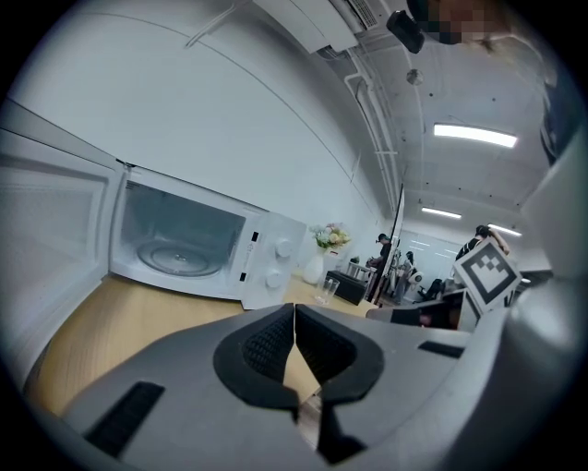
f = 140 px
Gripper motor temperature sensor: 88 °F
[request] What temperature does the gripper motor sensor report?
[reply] The gripper motor sensor reports 88 °F.
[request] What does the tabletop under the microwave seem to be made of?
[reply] It seems to be made of light-coloured wood.
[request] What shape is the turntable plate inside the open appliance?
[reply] The turntable plate is round.
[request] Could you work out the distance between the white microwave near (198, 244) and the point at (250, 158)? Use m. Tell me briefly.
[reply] 0.841 m or so.
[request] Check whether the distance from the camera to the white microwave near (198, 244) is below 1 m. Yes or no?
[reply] yes
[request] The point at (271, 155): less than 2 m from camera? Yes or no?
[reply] yes
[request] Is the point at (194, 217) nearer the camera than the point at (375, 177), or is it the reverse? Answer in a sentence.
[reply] It's the point at (194, 217).
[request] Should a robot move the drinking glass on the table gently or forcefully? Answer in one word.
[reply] Gently
